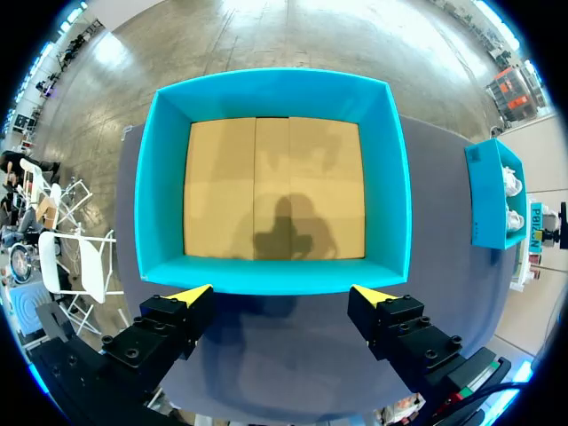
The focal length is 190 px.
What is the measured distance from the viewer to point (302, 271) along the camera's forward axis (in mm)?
268

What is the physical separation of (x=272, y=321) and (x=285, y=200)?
0.806ft

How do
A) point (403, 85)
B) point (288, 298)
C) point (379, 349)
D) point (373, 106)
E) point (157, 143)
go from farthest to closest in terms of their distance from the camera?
point (403, 85)
point (288, 298)
point (373, 106)
point (157, 143)
point (379, 349)

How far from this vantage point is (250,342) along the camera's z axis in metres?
0.34

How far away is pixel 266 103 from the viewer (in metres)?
0.29

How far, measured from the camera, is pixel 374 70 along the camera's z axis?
1107 millimetres

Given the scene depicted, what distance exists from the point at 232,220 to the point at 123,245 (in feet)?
1.03

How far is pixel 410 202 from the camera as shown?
8.05 inches

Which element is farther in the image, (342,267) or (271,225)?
(271,225)

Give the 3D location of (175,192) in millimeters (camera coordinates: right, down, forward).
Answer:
(-199, -47, 306)

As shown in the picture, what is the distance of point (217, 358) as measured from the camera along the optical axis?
34.1 centimetres

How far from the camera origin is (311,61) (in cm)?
110.6

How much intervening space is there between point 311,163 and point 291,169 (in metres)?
0.04

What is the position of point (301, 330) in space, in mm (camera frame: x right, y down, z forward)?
(39, 238, 343)

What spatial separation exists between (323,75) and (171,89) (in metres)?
0.24

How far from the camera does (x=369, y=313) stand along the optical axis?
0.08 metres

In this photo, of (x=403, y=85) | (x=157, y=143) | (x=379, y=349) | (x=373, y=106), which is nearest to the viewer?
(x=379, y=349)

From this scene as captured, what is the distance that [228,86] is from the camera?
234mm

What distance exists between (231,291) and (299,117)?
1.081 feet

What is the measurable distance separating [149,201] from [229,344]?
340 millimetres

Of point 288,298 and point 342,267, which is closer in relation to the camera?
point 342,267

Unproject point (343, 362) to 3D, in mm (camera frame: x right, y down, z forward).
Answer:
(149, 358, 343)

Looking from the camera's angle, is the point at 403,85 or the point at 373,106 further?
the point at 403,85
